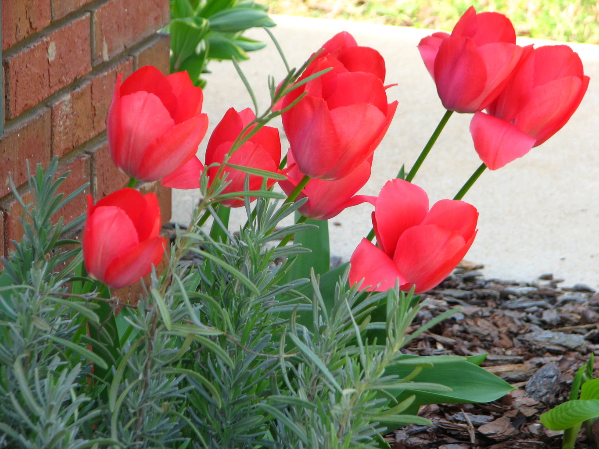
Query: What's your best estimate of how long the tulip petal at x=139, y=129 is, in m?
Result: 0.054 m
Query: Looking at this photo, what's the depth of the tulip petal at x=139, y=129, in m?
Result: 0.708 m
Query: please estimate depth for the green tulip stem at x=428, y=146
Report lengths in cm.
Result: 89.9 cm
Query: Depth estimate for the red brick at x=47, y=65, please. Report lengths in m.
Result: 1.054 m
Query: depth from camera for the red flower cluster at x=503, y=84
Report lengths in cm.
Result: 85.4 cm
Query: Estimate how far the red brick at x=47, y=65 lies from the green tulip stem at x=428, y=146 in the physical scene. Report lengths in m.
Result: 0.392 m
